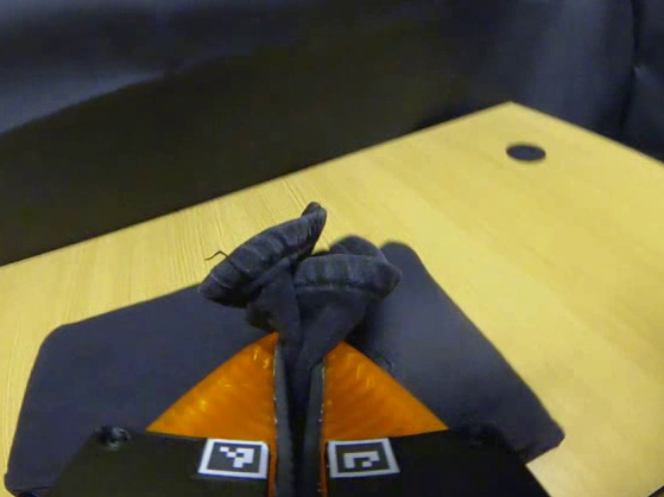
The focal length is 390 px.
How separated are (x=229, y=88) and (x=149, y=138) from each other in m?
0.099

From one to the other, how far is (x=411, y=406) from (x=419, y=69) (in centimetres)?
43.5

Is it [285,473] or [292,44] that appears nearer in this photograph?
[285,473]

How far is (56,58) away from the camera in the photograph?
22.7cm

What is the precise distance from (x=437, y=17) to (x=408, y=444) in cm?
47.7

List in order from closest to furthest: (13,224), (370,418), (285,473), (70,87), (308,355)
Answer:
(285,473), (370,418), (308,355), (70,87), (13,224)

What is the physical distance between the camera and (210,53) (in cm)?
29.6

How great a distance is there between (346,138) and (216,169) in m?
0.160

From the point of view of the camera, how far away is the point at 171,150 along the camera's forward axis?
1.148ft

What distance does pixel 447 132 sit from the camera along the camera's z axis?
460mm

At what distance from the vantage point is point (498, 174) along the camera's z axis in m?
0.366

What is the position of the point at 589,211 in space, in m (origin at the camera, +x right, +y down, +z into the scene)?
(0.241, -0.027, 0.296)

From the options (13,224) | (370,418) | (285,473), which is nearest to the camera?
(285,473)

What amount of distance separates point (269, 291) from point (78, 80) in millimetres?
297

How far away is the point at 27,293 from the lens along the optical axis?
1.010 ft

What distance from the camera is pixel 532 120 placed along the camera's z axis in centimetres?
45.7

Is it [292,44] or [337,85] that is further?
[337,85]

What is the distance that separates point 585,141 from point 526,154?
104 millimetres

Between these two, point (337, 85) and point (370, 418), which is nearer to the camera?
point (370, 418)

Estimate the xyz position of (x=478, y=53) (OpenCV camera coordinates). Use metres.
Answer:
(0.209, -0.292, 0.431)

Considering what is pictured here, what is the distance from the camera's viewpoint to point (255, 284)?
0.134 m

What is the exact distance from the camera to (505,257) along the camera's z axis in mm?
277

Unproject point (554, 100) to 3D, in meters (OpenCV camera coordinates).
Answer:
(0.403, -0.276, 0.544)
